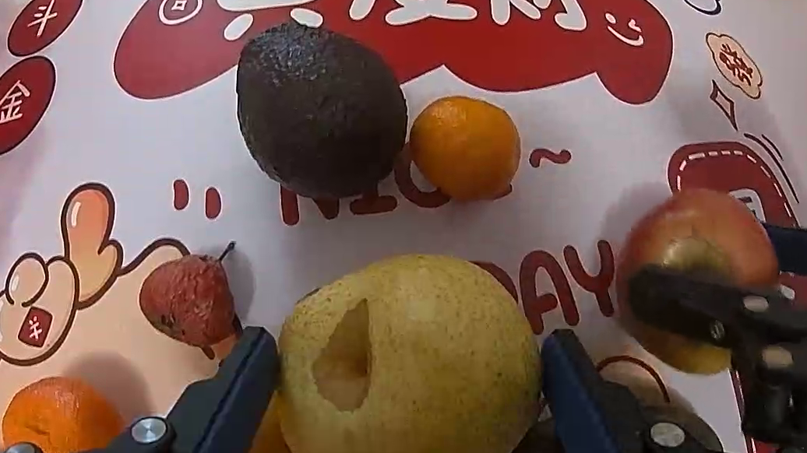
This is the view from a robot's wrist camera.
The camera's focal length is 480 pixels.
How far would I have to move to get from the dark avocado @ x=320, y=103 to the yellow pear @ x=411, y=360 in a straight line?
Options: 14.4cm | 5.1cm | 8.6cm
8.6cm
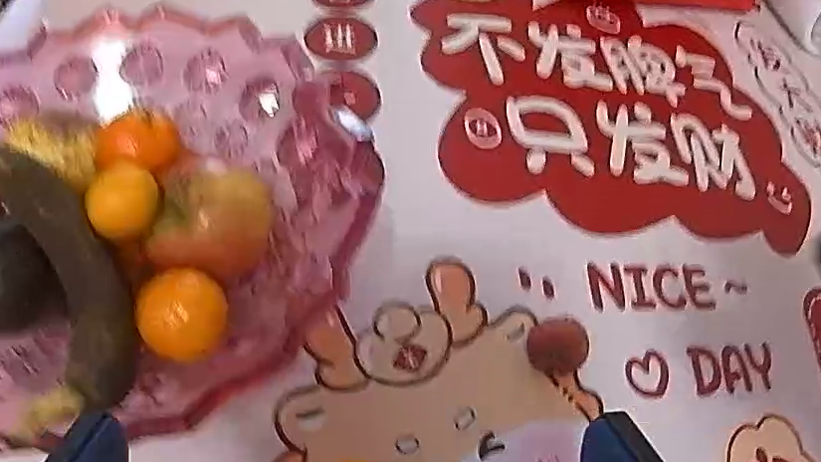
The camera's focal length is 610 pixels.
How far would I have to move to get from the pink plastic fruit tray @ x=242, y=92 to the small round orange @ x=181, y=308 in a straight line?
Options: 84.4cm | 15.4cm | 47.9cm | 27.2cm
15.4cm
